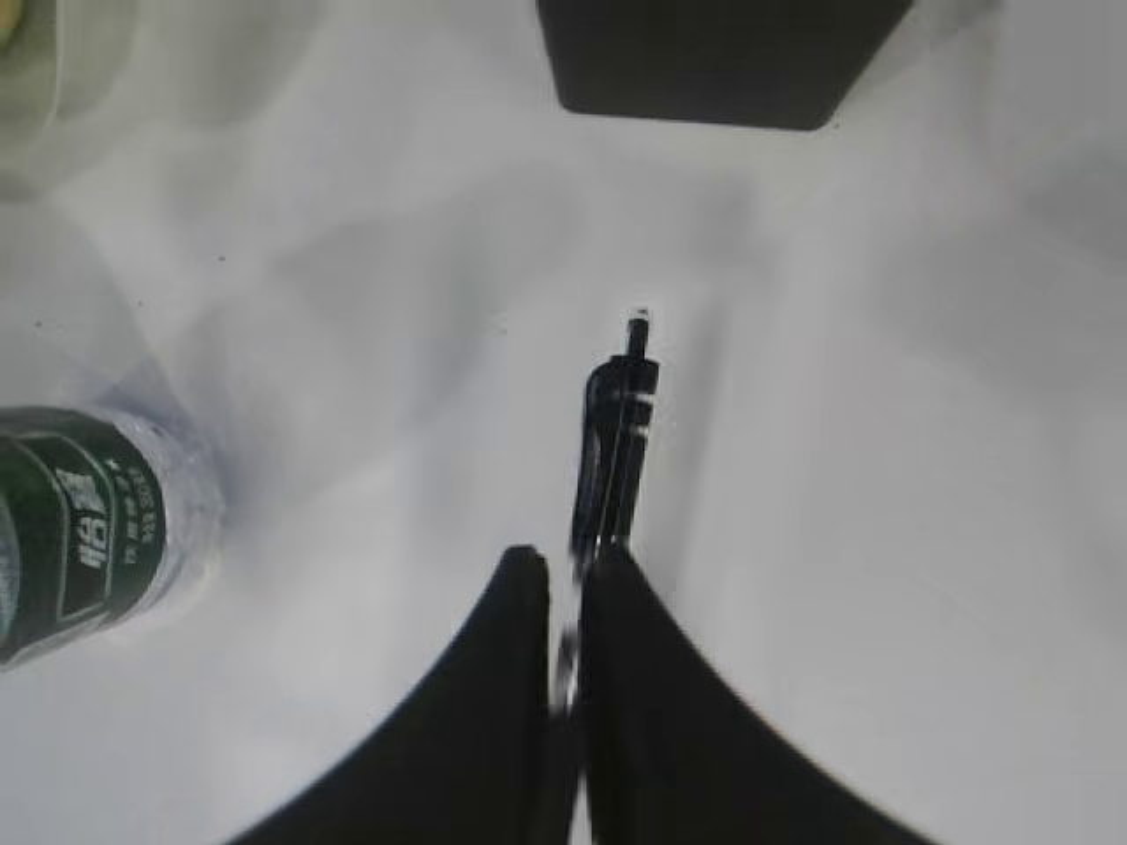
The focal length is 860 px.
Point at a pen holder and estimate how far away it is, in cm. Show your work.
Location: (722, 53)
Edge pixels: (552, 66), (867, 66)
Size in the image = 867 - 552 = 315 px
Real size ~ 7.2 cm
Distance = focal length * real size / size in the image = 860 * 7.2 / 315 = 19.7 cm
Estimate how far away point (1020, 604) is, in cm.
23.4
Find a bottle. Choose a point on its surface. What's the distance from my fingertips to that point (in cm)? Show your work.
Where the fingertips would meet: at (558, 569), depth ~ 12.1 cm
Bottle: at (80, 511), depth ~ 19.2 cm
Ahead = object depth - fingertip depth = 19.2 - 12.1 = 7.1 cm
Right of the fingertips ~ -10.6 cm
Down from the fingertips ~ 0.2 cm
Straight-line distance = sqrt(ahead**2 + right**2 + down**2) = sqrt(7.1**2 + (-10.6)**2 + 0.2**2) = 12.8 cm
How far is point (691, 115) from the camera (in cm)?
23.3
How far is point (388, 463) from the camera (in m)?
0.249
